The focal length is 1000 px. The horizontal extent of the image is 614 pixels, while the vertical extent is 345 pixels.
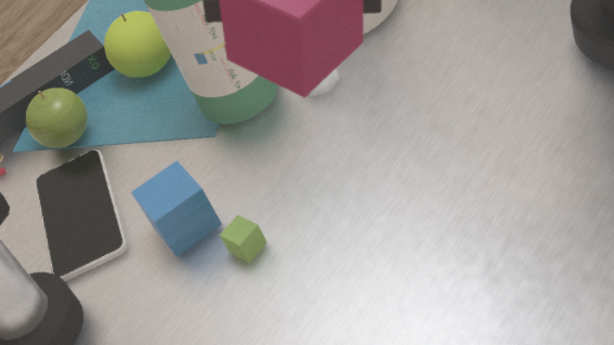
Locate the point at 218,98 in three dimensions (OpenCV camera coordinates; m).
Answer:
(-0.090, -0.075, 1.011)

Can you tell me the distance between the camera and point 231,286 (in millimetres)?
893

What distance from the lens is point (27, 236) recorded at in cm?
101.7

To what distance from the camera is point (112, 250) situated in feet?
3.13

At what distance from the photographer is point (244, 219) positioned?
90.6cm

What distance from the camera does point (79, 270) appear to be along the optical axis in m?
0.95

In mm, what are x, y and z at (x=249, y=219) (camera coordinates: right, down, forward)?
(-54, 44, 941)

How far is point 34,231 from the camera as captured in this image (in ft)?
3.34

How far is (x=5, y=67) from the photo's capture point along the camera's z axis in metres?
1.64

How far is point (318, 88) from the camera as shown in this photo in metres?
1.02

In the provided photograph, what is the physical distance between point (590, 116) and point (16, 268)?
52.1 centimetres

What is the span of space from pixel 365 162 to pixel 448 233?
123 mm

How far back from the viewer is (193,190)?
0.91 meters

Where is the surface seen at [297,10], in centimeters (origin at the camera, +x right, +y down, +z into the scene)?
(-0.5, -7.8, 47.7)
